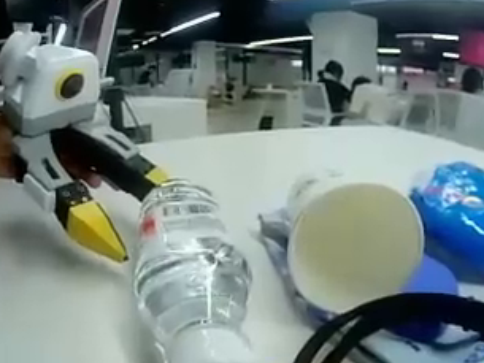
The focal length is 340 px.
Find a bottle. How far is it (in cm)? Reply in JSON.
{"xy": [192, 276], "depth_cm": 13.8}
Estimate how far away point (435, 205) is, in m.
0.20
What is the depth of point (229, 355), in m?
0.11
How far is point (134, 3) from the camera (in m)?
4.50
